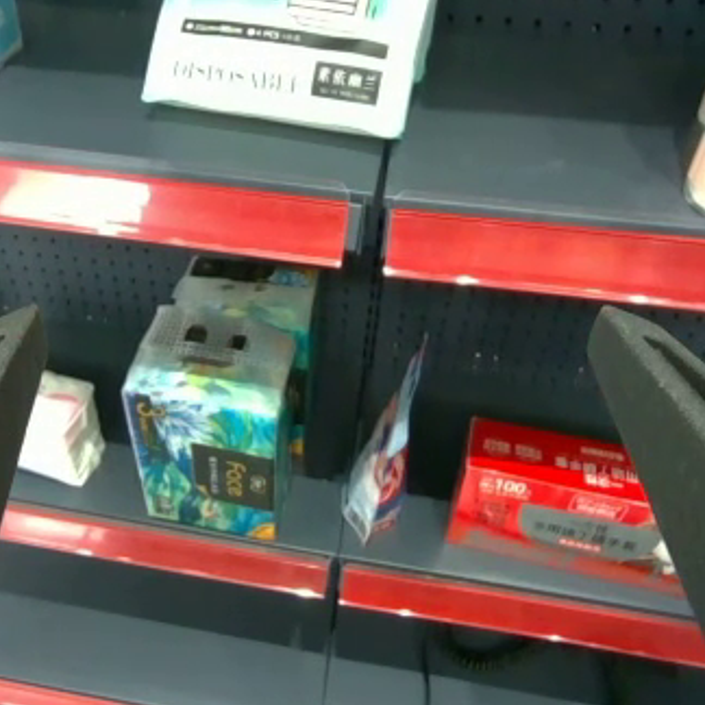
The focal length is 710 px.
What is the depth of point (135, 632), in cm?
100.5
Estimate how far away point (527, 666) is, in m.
0.986
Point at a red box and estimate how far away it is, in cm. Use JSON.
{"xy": [553, 492], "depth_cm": 63.2}
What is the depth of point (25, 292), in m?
0.881
